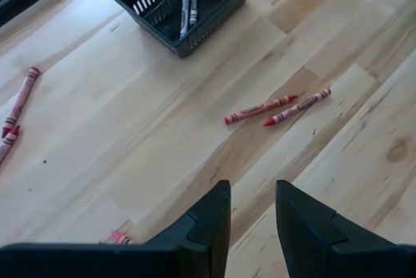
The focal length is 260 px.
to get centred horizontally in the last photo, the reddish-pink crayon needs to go right.
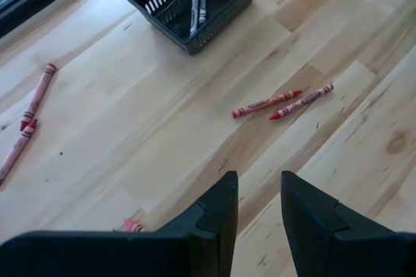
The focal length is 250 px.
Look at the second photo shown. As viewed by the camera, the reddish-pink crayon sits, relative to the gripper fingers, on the left.
